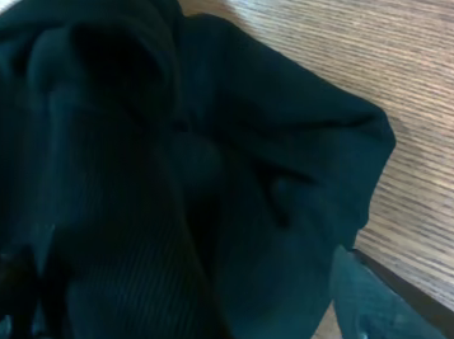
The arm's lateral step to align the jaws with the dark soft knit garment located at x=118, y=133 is 20 mm to the left.
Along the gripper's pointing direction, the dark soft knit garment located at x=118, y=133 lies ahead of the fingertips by 25 mm.
